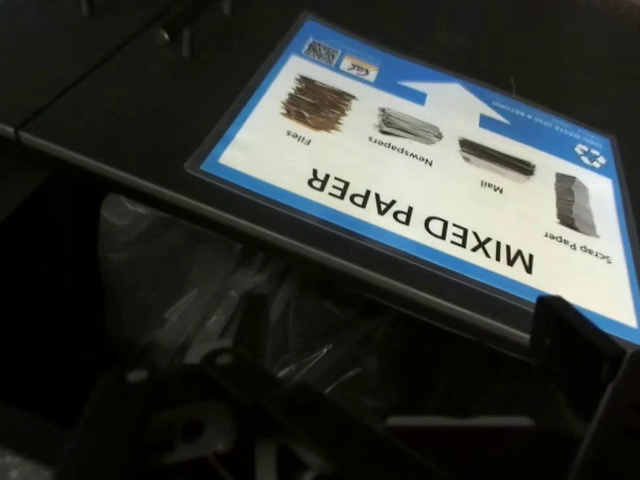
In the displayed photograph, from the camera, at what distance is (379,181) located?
314mm

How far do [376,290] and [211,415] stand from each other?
0.174 metres

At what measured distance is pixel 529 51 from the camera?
1.658 ft

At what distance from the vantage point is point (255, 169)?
0.962ft

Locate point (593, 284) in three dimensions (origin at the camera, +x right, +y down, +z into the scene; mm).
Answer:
(168, 27, 304)

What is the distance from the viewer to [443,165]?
0.341m

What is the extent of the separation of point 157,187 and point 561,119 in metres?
0.346

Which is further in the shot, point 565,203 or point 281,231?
point 565,203

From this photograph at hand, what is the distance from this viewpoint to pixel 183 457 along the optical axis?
110 millimetres

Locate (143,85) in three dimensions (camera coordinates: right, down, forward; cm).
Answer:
(-11.4, -10.0, 31.5)

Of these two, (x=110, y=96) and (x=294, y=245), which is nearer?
(x=294, y=245)

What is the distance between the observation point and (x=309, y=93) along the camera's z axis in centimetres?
35.5

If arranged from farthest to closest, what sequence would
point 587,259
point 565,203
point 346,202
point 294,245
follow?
point 565,203 > point 587,259 > point 346,202 > point 294,245

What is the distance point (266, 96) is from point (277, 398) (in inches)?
11.05

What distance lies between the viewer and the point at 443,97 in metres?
0.402

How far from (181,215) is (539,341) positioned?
19.8cm

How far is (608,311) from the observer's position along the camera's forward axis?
29.4cm

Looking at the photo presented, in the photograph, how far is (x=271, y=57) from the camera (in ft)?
1.223

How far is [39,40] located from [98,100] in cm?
6.9

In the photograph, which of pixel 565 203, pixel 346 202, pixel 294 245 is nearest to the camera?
pixel 294 245

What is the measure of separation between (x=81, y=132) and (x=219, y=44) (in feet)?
0.447

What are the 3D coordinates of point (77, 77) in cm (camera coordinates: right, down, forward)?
(-15.2, -10.2, 30.5)

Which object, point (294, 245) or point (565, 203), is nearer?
point (294, 245)
